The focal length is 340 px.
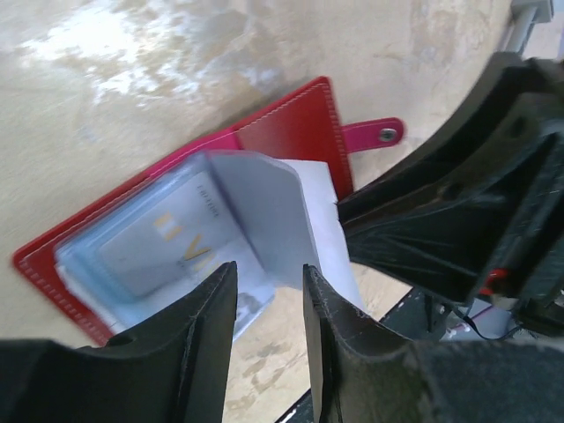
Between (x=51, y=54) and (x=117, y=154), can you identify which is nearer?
(x=51, y=54)

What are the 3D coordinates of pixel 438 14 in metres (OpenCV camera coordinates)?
(0.116, -0.154, 0.261)

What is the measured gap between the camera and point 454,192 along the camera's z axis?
141 mm

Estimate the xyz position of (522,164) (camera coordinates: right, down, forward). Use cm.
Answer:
(8.5, -1.8, 12.3)

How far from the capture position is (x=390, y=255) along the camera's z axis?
180 millimetres

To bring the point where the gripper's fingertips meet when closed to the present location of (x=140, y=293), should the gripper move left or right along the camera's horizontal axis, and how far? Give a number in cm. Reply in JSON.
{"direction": "left", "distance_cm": 5.4}

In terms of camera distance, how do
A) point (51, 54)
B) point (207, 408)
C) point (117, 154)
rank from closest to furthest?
point (207, 408) < point (51, 54) < point (117, 154)

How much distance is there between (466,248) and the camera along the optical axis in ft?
0.524

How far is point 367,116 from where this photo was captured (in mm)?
236

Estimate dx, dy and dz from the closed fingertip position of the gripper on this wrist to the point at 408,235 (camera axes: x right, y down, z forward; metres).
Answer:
(0.067, -0.014, 0.020)

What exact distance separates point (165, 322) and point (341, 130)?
14.3 cm

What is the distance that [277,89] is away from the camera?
0.180 m

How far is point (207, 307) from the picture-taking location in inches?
3.73

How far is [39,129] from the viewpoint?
118mm

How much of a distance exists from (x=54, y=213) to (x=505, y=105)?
18.8 centimetres

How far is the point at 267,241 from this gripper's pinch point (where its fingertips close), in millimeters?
22

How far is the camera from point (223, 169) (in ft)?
0.502

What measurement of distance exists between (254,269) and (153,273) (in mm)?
54

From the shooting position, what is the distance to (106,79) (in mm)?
127

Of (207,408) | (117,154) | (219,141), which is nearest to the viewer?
(207,408)

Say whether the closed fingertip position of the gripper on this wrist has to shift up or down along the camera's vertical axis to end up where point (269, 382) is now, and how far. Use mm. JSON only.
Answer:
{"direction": "down", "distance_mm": 95}

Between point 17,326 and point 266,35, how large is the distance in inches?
6.47

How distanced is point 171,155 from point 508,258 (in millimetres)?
152

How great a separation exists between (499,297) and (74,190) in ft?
0.611

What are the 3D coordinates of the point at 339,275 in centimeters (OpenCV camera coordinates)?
(2.3, 2.7, 15.3)

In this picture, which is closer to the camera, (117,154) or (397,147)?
(117,154)

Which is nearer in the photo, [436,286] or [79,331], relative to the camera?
[79,331]
